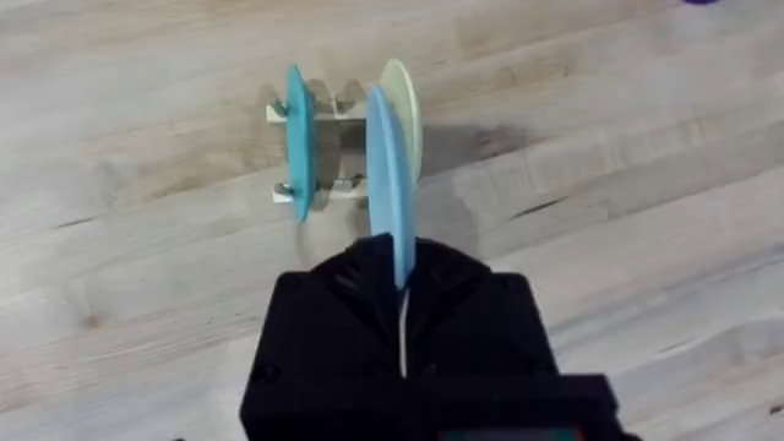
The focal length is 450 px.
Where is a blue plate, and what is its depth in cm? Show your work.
Position in the image: (300, 121)
Opposite edges: (298, 68), (303, 220)
Size in pixels = sqrt((303 - 298)^2 + (220 - 68)^2) = 152 px
True size ≈ 10.3 cm
Distance from the camera = focal length * true size / size in pixels = 450 * 10.3 / 152 = 30.5 cm
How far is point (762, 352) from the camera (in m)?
0.46
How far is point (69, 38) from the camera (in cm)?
37.4
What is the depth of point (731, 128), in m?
0.45
